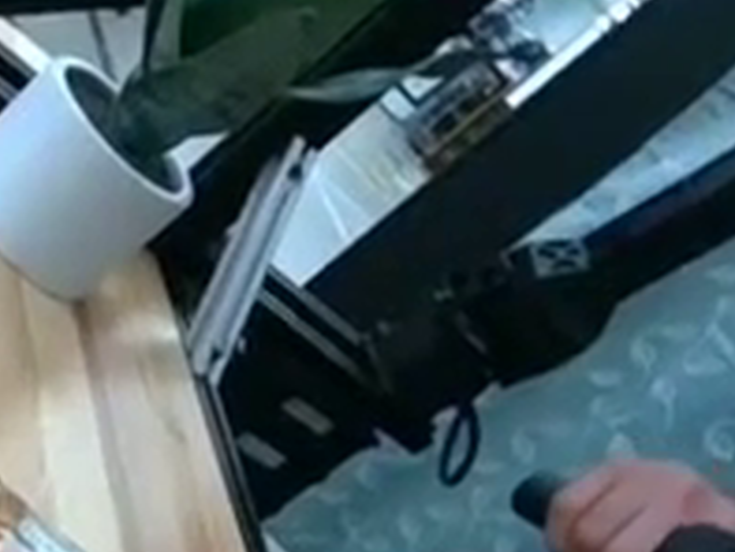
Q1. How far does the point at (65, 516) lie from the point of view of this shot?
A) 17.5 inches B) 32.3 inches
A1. A

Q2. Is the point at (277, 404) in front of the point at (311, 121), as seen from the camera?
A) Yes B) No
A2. B

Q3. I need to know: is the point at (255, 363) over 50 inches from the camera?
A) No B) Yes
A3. A

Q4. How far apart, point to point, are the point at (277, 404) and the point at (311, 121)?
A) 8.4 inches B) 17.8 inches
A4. A

